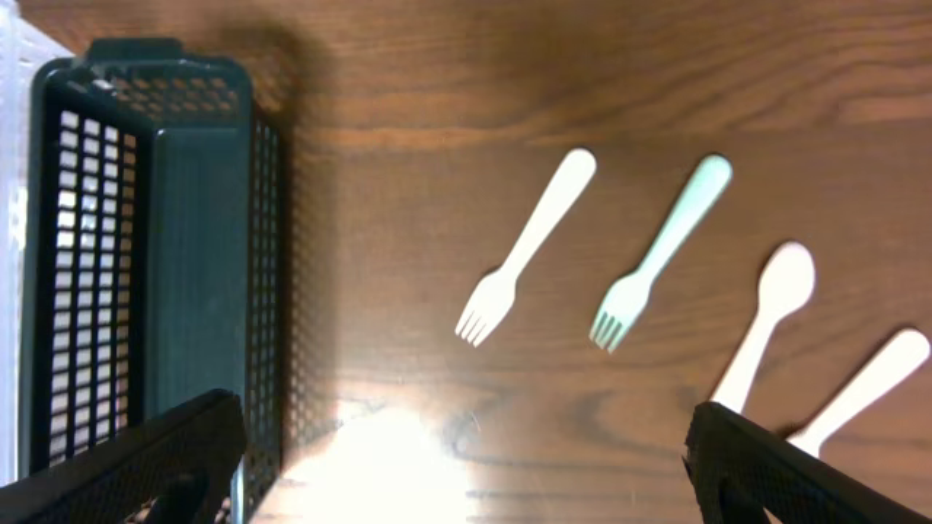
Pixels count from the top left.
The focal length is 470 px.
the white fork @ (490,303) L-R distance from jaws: Right by 19 mm
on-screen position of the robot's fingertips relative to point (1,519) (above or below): Above
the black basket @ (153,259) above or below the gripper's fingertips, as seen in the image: Above
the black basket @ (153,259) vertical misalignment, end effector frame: Down by 72 mm
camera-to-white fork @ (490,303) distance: 343 mm
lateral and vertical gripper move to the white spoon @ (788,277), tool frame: Right by 230 mm; down by 78 mm
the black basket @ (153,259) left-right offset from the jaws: Left by 228 mm
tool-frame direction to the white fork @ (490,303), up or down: Down
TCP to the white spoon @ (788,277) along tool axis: 226 mm
